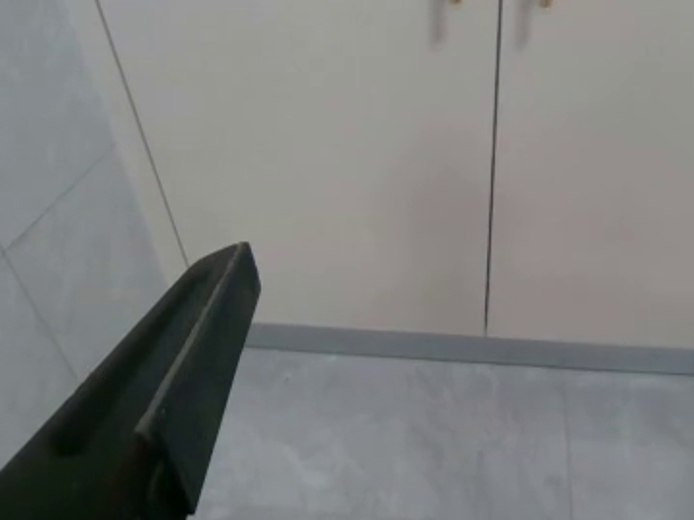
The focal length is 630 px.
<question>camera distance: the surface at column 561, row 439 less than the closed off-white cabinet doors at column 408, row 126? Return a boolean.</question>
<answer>false</answer>
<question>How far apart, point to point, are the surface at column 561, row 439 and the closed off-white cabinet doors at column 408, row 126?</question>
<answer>47.1 centimeters</answer>
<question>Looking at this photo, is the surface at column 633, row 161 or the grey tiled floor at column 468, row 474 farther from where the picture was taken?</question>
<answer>the grey tiled floor at column 468, row 474</answer>
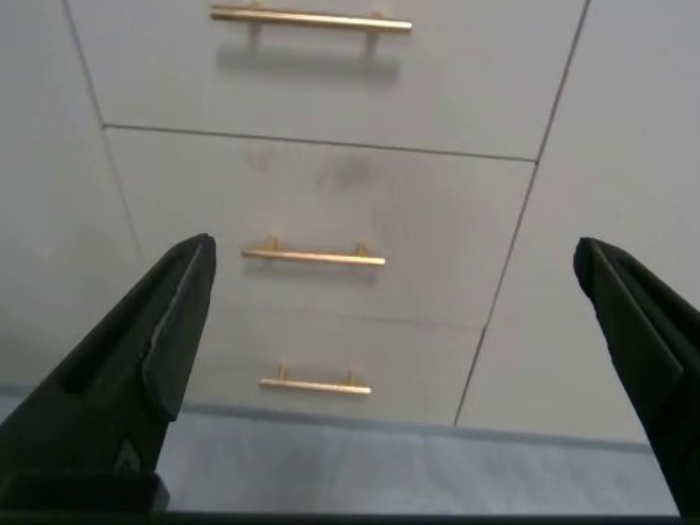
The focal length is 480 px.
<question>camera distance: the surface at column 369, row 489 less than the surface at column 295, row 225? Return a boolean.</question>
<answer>false</answer>
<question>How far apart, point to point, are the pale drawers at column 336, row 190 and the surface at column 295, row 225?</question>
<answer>6.2 centimeters</answer>
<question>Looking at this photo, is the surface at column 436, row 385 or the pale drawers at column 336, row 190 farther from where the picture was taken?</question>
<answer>the surface at column 436, row 385</answer>
